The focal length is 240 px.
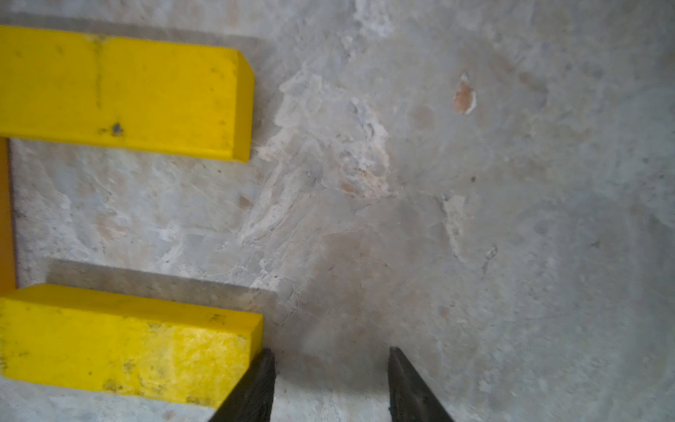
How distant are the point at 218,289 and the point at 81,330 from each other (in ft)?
0.150

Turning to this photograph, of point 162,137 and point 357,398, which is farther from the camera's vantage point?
point 357,398

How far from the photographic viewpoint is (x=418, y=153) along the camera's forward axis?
0.089 m

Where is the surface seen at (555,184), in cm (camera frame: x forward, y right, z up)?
(9.0, 8.8, 1.4)

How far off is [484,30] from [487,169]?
4.5 cm

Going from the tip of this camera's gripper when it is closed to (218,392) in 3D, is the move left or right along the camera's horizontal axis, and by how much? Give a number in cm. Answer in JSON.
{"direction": "left", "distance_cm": 4.0}

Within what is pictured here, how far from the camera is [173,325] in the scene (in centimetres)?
8.2

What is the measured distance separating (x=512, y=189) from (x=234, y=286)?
11.5 centimetres

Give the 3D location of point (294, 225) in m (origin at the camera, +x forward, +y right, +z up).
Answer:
(0.093, -0.013, -0.001)

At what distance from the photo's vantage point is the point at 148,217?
0.305ft

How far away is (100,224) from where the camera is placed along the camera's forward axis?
0.308 ft

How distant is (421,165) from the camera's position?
90mm

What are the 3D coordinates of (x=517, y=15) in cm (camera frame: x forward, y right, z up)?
(8.3, 6.7, 6.8)

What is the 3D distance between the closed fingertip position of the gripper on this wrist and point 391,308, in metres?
0.032

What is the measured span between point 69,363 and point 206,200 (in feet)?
0.239

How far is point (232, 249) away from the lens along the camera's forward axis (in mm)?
94

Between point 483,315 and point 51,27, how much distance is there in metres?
0.194

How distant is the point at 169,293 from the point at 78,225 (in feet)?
0.142

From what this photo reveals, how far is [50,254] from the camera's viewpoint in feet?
0.315

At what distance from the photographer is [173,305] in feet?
0.306

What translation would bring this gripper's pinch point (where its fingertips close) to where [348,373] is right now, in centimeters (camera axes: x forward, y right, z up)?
(0.6, 0.8, -0.9)

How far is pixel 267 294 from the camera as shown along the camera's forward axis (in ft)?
0.319

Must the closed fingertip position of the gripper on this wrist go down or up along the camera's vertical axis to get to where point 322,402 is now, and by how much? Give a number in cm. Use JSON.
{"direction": "down", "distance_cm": 2.2}
